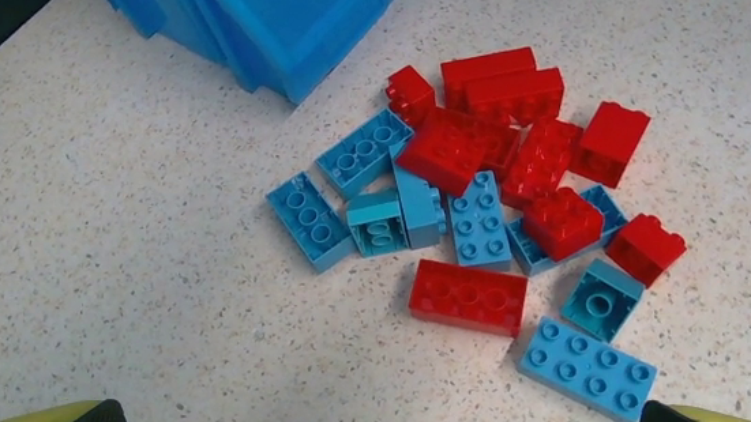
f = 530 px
**Would a robot that believes the light blue lego @ (566, 360) is further right than the light blue brick @ (353, 162) in this view be mistaken?**
no

**If the box drawn around the light blue brick @ (353, 162) is expanded until it covers the red lego @ (474, 298) too, which vertical edge of the box stays where it was, the left or right one?**
left

**Which half of the frame is the better place to drop a tool that must not touch the light blue lego @ (566, 360), right or left?**
left

